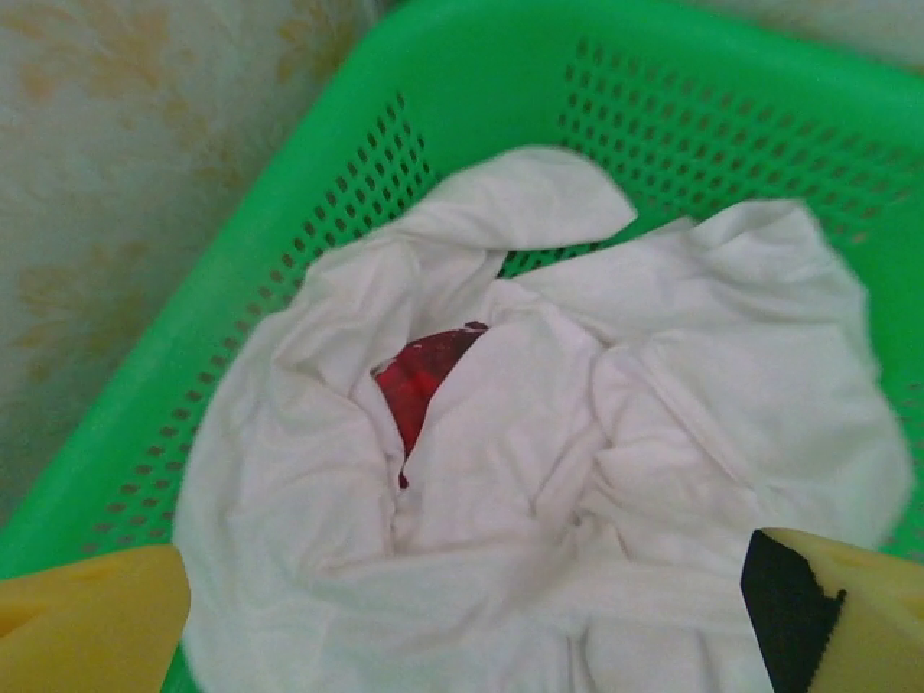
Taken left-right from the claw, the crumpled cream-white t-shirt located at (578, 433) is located 4.6 centimetres right.
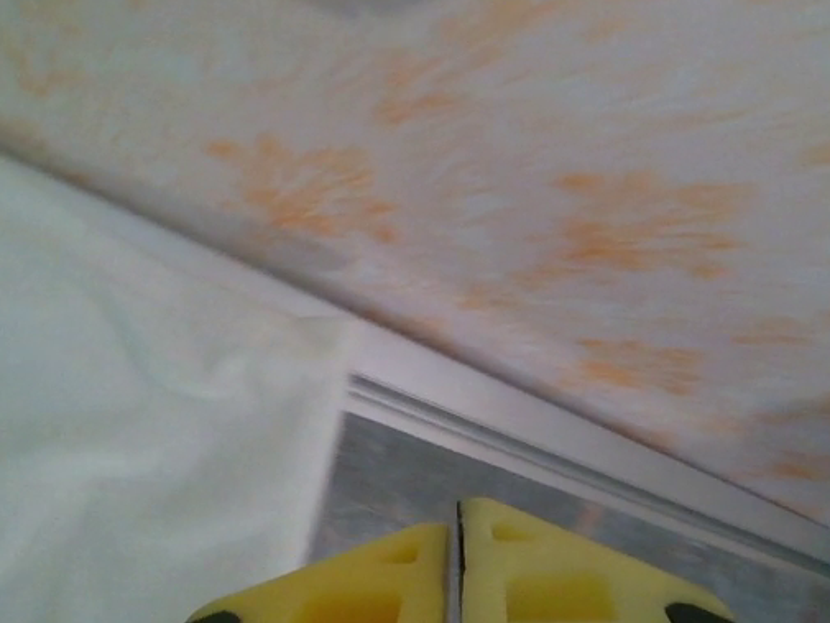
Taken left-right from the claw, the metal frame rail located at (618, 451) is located 7.6 centimetres right.
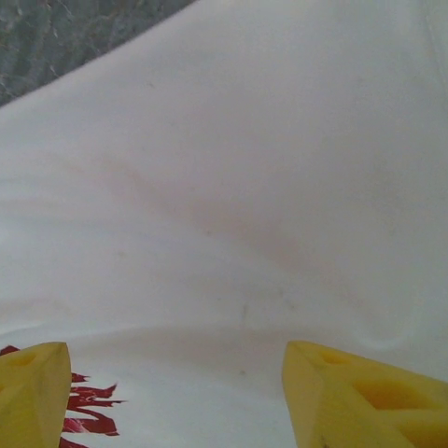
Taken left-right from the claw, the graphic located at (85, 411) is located 4.4 centimetres left.
